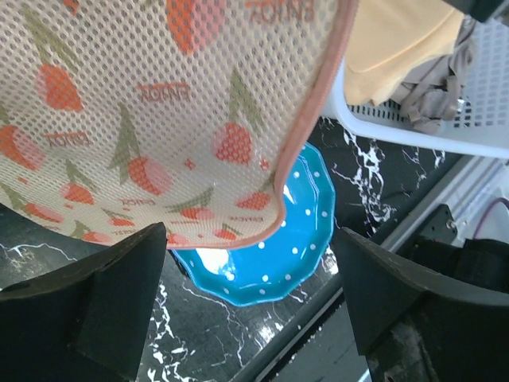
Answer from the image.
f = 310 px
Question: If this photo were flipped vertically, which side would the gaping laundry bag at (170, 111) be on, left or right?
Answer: Left

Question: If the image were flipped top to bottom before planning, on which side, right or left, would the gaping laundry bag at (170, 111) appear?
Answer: Left

